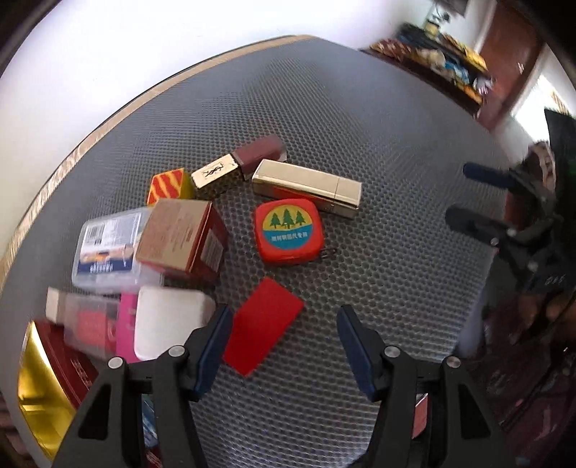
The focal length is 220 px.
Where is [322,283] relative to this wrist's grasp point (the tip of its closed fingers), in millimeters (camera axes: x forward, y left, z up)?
(76, -34, -5)

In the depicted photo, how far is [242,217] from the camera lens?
236 millimetres

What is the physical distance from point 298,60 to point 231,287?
1.680 ft

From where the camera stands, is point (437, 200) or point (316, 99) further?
point (316, 99)

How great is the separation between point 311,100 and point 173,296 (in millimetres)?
365

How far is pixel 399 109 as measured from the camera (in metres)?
0.315

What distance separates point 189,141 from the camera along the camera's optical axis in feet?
0.966

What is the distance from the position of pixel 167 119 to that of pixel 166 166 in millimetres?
133

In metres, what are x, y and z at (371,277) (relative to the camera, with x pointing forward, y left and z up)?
(0.207, -0.084, -0.036)

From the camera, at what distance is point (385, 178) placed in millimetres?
257

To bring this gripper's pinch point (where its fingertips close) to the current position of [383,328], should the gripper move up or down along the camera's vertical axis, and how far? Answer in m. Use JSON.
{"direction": "down", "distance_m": 0.047}

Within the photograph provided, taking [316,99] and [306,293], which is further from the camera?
[316,99]

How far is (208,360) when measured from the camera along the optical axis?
0.238ft

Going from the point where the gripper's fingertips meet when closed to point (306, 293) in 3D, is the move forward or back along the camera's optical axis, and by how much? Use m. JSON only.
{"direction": "forward", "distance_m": 0.072}

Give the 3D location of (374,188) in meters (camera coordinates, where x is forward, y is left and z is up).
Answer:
(0.251, -0.108, 0.065)

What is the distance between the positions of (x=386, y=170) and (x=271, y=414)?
31.4 centimetres

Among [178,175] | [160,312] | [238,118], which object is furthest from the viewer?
[238,118]

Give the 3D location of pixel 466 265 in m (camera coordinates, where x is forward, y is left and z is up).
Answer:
(0.205, -0.221, -0.029)

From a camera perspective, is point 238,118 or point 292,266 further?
point 238,118

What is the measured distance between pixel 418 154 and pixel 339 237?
19.9 centimetres

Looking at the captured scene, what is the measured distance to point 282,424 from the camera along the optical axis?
155mm

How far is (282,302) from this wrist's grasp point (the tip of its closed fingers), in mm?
35

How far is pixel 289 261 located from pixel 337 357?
101 millimetres

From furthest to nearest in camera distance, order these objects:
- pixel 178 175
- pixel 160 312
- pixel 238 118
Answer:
pixel 238 118 → pixel 178 175 → pixel 160 312

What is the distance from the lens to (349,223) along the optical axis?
0.756 feet

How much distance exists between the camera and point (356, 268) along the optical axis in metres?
0.212

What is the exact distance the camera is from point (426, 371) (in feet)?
0.199
